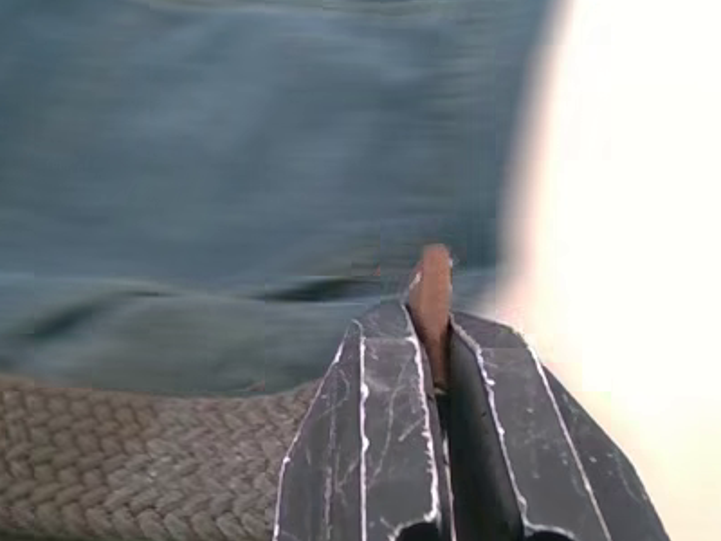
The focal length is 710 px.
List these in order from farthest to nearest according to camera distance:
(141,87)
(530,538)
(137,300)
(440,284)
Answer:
(141,87) > (137,300) > (440,284) > (530,538)

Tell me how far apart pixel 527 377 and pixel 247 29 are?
21.9 centimetres

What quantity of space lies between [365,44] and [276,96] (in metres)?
0.037

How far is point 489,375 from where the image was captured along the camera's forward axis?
7.4 centimetres

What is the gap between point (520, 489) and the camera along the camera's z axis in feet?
0.203

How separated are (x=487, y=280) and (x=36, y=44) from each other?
0.194 metres

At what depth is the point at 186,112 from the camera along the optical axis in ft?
0.797

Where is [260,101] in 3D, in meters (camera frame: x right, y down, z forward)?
(-0.034, -0.057, 0.240)

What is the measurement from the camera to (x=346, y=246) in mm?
198

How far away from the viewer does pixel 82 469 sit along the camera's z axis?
0.432 ft

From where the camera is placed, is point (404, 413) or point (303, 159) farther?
point (303, 159)

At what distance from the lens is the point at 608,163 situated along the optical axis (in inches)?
8.40

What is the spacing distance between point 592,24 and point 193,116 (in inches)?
5.75

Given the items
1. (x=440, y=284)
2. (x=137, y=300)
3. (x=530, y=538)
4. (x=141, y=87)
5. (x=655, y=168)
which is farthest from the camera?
(x=141, y=87)

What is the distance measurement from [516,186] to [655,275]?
0.046 metres

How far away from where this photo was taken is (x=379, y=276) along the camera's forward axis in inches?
7.41

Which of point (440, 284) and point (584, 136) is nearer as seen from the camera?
point (440, 284)

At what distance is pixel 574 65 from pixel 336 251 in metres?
0.112

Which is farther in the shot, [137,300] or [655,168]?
[655,168]

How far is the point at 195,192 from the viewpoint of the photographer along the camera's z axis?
0.224 m

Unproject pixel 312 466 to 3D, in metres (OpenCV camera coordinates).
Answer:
(-0.004, 0.019, 0.068)

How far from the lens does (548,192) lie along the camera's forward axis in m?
0.210

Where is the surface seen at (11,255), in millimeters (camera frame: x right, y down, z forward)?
(-105, -4, 215)
